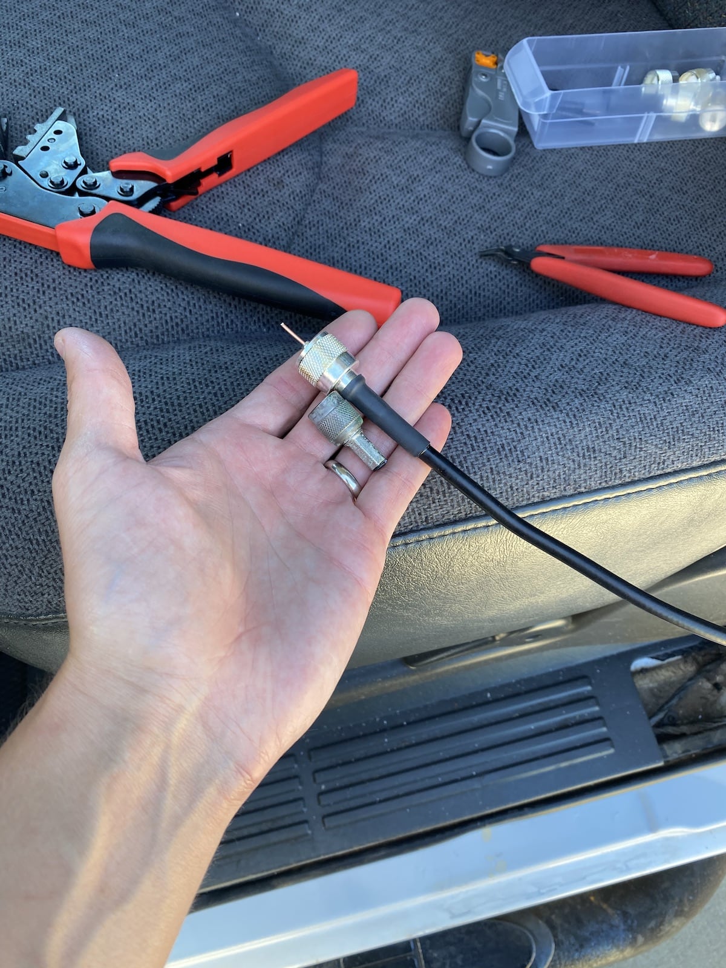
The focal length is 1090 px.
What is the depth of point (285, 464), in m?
0.445
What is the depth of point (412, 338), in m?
0.463
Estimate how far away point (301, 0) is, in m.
0.611
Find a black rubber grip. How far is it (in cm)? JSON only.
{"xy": [201, 268], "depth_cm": 49.7}
